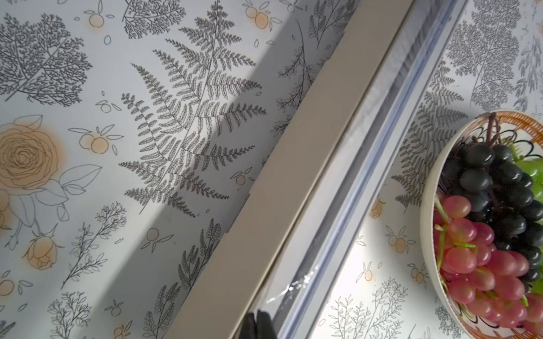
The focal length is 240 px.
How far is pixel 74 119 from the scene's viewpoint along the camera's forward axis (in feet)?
0.512

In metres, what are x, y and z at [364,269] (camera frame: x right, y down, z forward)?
(0.082, 0.085, 0.220)

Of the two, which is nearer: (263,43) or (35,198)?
(35,198)

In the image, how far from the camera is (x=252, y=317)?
85mm

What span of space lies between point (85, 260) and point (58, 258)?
1.6 cm

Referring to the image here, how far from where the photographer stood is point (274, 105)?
20.6cm

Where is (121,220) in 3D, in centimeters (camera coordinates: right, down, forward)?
(-10.4, 3.3, 15.9)

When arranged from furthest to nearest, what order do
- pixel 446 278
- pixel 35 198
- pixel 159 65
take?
pixel 446 278
pixel 159 65
pixel 35 198

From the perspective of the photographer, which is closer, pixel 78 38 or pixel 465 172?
pixel 78 38

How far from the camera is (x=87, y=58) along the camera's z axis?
16.3 cm

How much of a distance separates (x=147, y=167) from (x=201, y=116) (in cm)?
5.3

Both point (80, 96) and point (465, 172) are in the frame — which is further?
point (465, 172)

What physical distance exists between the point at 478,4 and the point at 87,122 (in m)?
0.410

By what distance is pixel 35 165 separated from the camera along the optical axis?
146mm

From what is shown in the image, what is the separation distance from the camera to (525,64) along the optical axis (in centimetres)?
32.3

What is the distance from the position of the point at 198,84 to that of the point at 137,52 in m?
0.047

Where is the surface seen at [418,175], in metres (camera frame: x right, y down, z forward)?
(0.143, 0.006, 0.251)

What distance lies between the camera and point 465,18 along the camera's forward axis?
11.57 inches

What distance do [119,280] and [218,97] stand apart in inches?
5.64

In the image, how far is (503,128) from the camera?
0.837 ft

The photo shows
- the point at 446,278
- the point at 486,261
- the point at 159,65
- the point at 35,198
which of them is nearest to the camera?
the point at 35,198

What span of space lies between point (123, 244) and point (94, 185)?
43 millimetres

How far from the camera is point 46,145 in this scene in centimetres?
14.9
